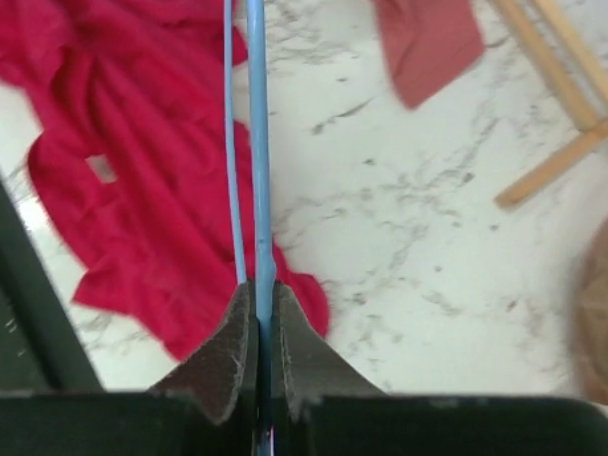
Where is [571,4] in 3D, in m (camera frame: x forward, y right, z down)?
(0.581, 0.293, -0.245)

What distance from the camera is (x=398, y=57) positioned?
0.513 meters

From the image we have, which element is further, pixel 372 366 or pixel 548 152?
pixel 548 152

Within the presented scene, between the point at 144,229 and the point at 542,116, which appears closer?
the point at 144,229

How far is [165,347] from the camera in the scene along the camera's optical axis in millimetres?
419

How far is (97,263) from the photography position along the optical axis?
0.418 m

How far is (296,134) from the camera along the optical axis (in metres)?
0.485

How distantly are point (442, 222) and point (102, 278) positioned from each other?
0.313m

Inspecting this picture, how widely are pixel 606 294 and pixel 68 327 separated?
1.520 ft

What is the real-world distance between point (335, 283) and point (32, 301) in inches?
10.20

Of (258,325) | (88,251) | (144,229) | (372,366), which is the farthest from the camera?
(372,366)

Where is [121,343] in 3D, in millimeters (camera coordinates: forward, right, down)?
(423, -152, 96)

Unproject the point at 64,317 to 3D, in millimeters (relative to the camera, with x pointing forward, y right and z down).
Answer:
(420, -200, 74)

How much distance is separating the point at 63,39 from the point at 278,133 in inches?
7.70

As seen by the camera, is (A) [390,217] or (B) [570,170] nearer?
(A) [390,217]

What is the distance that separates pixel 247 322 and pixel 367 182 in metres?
0.393

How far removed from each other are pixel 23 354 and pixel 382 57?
42.3 centimetres

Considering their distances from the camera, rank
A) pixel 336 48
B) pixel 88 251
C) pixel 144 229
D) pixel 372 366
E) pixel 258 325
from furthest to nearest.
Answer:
pixel 336 48 > pixel 372 366 > pixel 88 251 > pixel 144 229 > pixel 258 325

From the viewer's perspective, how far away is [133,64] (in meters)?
0.424

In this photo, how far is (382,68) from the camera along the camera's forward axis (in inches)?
20.31

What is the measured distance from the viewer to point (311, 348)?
0.097 m

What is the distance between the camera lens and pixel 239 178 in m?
0.399

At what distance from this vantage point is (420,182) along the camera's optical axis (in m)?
0.505
